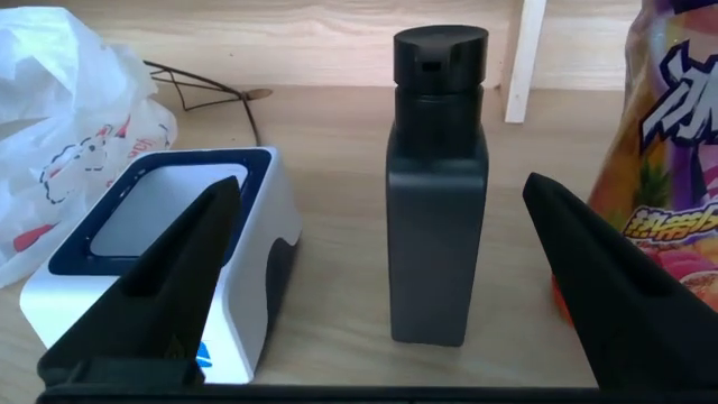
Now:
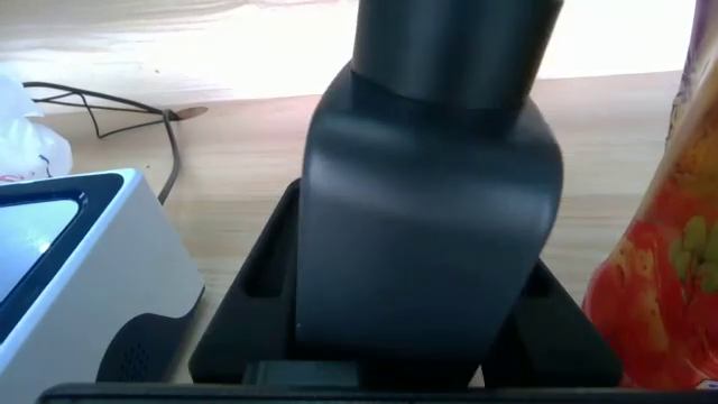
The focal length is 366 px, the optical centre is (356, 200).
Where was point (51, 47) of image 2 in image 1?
[144, 28]
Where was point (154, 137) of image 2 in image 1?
[233, 114]
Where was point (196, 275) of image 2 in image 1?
[299, 220]
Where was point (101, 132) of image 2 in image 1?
[187, 106]
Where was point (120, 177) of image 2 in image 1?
[268, 153]
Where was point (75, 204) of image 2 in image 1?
[244, 168]
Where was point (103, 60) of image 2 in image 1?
[187, 42]
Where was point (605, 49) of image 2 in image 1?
[620, 69]
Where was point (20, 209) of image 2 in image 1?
[208, 168]
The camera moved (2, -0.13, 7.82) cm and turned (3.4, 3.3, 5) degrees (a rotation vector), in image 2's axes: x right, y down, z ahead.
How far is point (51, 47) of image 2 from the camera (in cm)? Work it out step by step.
Match in image 1: (144, 28)
Lens distortion: small
Corrected for the turn = (144, 28) rotated by (-3.4, -3.3, -5) degrees = (107, 68)
Disparity in x = 107 - 51 = 56 px
Pixels from centre = 107 - 356 = -249 px
Depth = (focal length * move right - pixels from centre * move ahead) / disparity = (366 * 2 - (-249) * 7.82) / 56 = (732 - (-1947.18)) / 56 = 2679.18 / 56 = 47.8 cm
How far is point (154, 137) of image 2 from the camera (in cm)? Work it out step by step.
Match in image 1: (233, 114)
Lens distortion: small
Corrected for the turn = (233, 114) rotated by (-3.4, -3.3, -5) degrees = (204, 147)
Disparity in x = 204 - 154 = 50 px
Pixels from centre = 204 - 356 = -152 px
Depth = (focal length * move right - pixels from centre * move ahead) / disparity = (366 * 2 - (-152) * 7.82) / 50 = (732 - (-1188.64)) / 50 = 1920.64 / 50 = 38.4 cm
